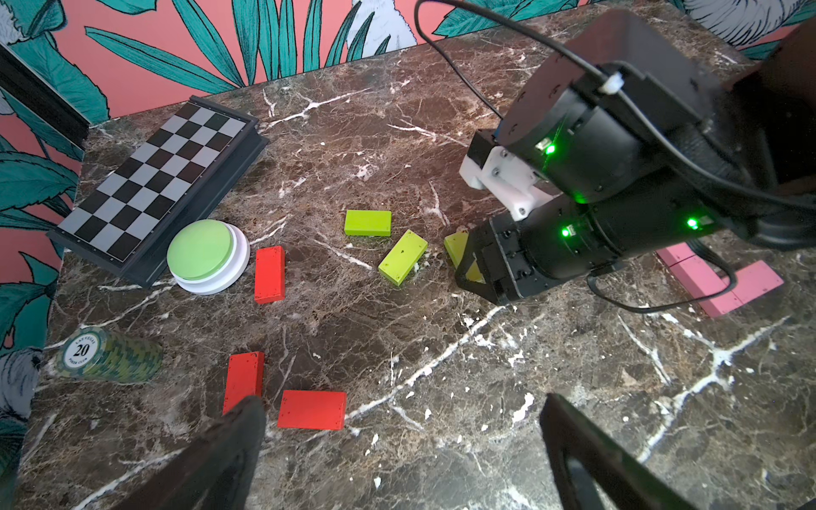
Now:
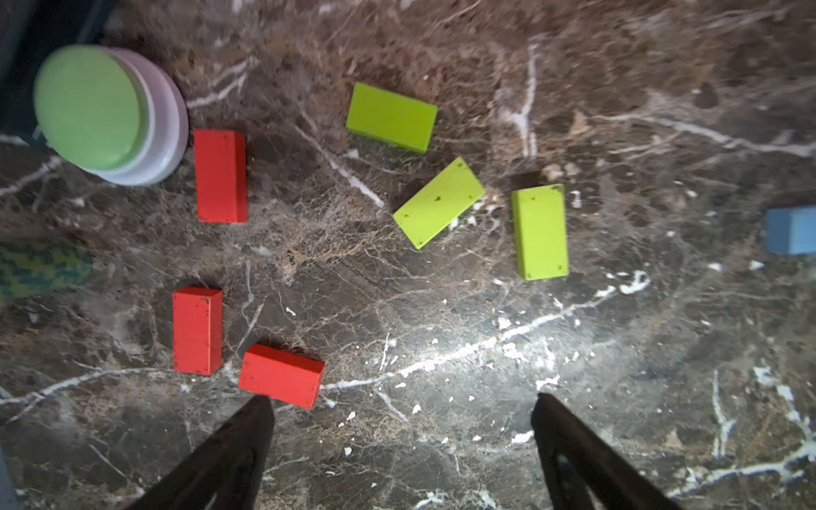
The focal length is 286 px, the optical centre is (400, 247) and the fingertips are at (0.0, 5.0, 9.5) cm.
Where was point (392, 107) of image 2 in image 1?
[367, 215]
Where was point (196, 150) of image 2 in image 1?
[256, 261]
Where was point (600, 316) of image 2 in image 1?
[527, 300]
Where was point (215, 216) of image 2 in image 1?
[267, 294]
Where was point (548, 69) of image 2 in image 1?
[441, 188]
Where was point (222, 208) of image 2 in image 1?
[271, 288]
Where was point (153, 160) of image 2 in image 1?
[229, 270]
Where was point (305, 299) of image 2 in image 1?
[327, 343]
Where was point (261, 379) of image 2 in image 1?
[295, 412]
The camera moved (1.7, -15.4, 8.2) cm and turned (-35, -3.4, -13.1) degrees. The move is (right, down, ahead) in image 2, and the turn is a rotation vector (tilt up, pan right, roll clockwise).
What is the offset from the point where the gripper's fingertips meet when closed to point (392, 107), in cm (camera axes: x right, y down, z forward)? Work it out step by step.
Same point in image 1: (367, 215)
Lens distortion: small
With the camera's turn undone = (367, 215) rotated by (35, 3.4, 13.1) degrees = (412, -10)
Disparity in y = -10 - 107 = -117 px
Pixels from centre = -10 - 247 = -257 px
Depth = (focal length * move down - pixels from centre * move ahead) / disparity = (286 * (-15.4) - (-257) * 8.2) / (-117) = (-4404.4 - (-2107.4)) / (-117) = -2297 / (-117) = 19.6 cm
Right of the camera: about -0.6 cm
Down from the camera: about -9.0 cm
Offset = (right, down, depth) - fingertips = (-0.6, -9.0, 19.6) - (0.0, 5.0, 9.5) = (-0.6, -14.0, 10.1) cm
Would the fingertips close on that exact spot? no
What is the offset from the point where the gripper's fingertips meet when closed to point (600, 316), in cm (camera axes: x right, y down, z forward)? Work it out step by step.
Same point in image 1: (527, 300)
Lens distortion: small
With the camera's turn undone = (527, 300) rotated by (35, 3.4, 13.1) degrees = (559, 151)
Disparity in y = 151 - 316 = -165 px
Pixels from centre = 151 - 247 = -96 px
Depth = (focal length * move down - pixels from centre * move ahead) / disparity = (286 * (-15.4) - (-96) * 8.2) / (-165) = (-4404.4 - (-787.2)) / (-165) = -3617.2 / (-165) = 21.9 cm
Right of the camera: about 15.4 cm
Down from the camera: about 4.9 cm
Offset = (right, down, depth) - fingertips = (15.4, 4.9, 21.9) - (0.0, 5.0, 9.5) = (15.4, -0.1, 12.4) cm
Would the fingertips close on that exact spot? no
